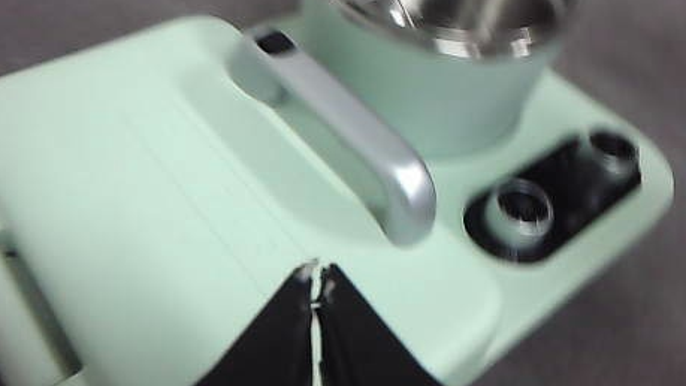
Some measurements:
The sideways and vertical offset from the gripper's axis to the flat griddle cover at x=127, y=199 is 88 millimeters left and 72 millimeters down.
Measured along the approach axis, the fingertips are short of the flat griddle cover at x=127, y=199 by 178 millimeters.
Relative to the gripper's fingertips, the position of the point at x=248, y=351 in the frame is lower.
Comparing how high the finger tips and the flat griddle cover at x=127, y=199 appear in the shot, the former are lower.
